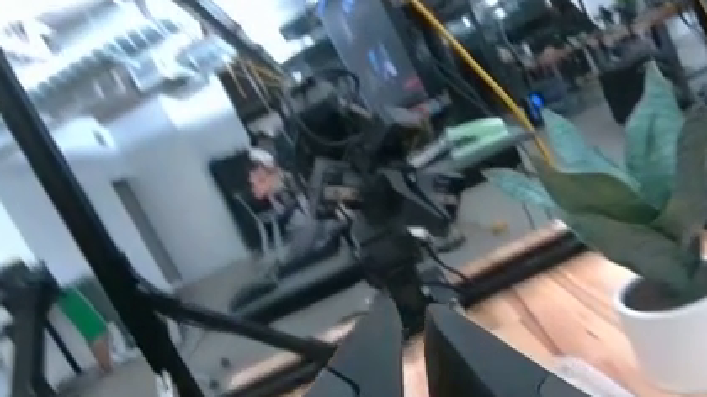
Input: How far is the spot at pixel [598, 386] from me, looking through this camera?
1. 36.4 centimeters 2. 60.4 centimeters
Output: 1
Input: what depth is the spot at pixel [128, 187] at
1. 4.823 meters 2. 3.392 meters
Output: 1
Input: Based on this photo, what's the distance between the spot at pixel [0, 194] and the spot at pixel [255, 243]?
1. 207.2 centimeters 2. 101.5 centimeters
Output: 1
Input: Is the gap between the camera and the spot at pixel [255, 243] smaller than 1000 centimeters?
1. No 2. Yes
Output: 2
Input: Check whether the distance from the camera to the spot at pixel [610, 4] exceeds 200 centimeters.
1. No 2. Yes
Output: 2
